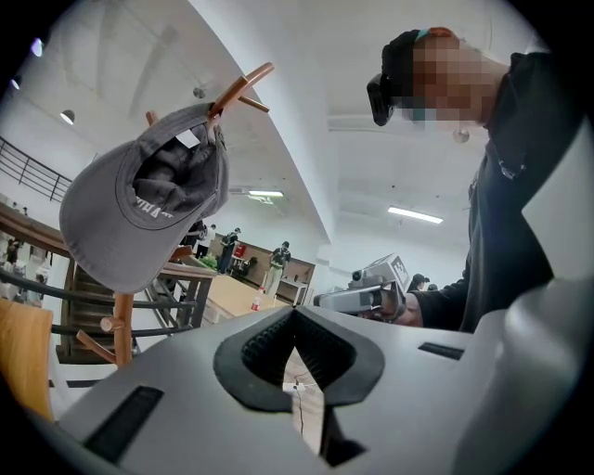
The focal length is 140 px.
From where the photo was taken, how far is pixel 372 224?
377.7 centimetres

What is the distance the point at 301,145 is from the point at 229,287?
1719mm

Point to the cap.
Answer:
[140,213]

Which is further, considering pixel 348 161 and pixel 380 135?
pixel 348 161

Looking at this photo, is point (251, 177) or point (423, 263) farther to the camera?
point (251, 177)

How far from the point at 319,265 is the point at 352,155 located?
115.01 inches

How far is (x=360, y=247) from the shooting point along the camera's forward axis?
3.737 metres

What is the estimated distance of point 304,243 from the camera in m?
4.482

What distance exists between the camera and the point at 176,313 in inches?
44.96

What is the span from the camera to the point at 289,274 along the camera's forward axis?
4434mm

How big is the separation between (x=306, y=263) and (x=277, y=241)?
123.2 centimetres

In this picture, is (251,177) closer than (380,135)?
No

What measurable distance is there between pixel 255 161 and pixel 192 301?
3511mm

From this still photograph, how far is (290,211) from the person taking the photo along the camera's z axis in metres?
4.880

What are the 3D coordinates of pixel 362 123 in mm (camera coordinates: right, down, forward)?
(986, -1689, 1635)

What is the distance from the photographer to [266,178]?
3.948 metres

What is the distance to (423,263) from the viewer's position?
3005 millimetres

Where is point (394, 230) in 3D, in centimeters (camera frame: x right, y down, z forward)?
(282.7, -18.2, 353.0)
